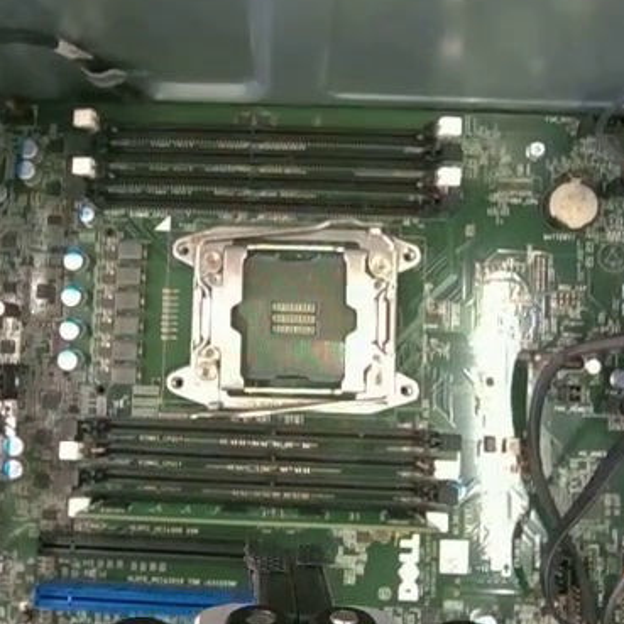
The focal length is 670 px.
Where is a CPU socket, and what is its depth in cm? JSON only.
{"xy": [293, 303], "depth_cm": 27.9}
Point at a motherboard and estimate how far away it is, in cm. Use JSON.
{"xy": [235, 330], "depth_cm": 27.5}
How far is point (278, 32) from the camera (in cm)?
23.3
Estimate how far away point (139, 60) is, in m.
0.26
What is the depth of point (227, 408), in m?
0.28
